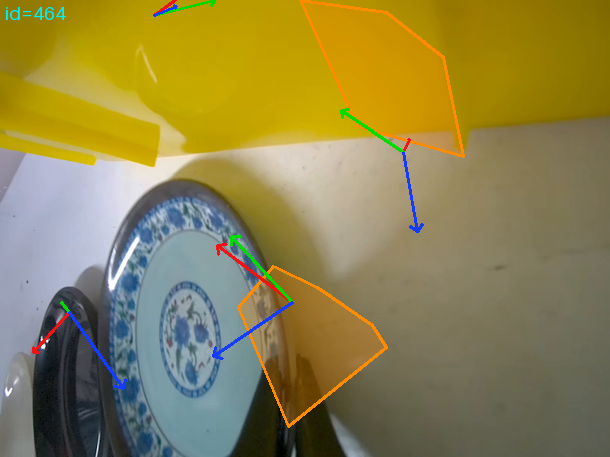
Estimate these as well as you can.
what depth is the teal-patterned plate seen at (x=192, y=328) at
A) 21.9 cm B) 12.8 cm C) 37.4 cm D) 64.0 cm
B
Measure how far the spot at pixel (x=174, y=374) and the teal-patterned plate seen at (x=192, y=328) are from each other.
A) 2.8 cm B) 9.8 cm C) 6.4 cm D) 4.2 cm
A
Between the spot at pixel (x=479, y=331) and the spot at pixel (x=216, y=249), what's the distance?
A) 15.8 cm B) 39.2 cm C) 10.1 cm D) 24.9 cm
C
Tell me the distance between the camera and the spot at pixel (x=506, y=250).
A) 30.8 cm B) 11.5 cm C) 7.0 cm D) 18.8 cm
C
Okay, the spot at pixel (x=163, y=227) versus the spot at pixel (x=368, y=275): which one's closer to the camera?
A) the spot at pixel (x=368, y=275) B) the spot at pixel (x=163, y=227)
A
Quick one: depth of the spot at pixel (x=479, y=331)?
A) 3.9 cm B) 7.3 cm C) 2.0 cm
B
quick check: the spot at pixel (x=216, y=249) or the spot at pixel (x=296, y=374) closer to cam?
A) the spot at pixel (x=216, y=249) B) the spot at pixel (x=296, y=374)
B
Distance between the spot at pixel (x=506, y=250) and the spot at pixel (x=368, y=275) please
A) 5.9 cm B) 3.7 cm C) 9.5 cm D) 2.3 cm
B
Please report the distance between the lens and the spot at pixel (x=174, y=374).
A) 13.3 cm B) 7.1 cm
A
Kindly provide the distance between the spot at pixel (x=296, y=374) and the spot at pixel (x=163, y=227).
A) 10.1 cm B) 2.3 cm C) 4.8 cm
A
